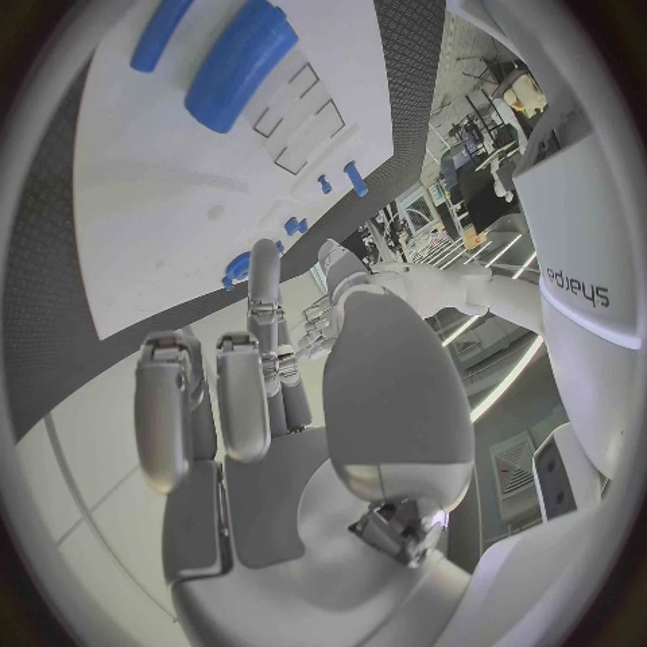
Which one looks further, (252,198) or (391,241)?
(391,241)

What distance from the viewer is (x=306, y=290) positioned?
1.178 m

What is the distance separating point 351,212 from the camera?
45.4 cm

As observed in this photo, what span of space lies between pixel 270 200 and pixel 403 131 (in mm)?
238

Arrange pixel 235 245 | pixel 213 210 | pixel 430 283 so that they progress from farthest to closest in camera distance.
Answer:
pixel 430 283 > pixel 235 245 > pixel 213 210

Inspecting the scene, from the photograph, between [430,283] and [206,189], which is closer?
[206,189]

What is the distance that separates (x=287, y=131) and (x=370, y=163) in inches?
7.95

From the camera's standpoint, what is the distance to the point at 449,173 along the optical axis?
1.231m

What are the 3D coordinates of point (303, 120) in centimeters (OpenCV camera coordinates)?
(-1.2, -14.4, 12.3)

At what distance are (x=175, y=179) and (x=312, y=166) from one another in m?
0.152

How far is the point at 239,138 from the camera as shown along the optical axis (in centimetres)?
10.8

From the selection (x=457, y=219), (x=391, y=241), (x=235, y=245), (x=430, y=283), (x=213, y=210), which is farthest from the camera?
(x=457, y=219)

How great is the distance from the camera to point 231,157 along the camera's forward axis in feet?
0.392

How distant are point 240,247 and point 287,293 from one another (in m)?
0.817

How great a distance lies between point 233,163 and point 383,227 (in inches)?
30.80

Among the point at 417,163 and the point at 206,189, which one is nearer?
the point at 206,189

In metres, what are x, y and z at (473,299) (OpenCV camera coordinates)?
(0.402, -0.048, 0.365)

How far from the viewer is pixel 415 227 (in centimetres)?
230.8

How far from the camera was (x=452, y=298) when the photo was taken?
1.226ft

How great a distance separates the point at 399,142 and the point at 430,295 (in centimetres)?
26.6

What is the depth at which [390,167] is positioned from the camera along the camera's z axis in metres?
0.323

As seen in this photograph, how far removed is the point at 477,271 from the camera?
351 mm

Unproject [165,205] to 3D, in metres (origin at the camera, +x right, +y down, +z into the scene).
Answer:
(-0.127, -0.079, 0.108)
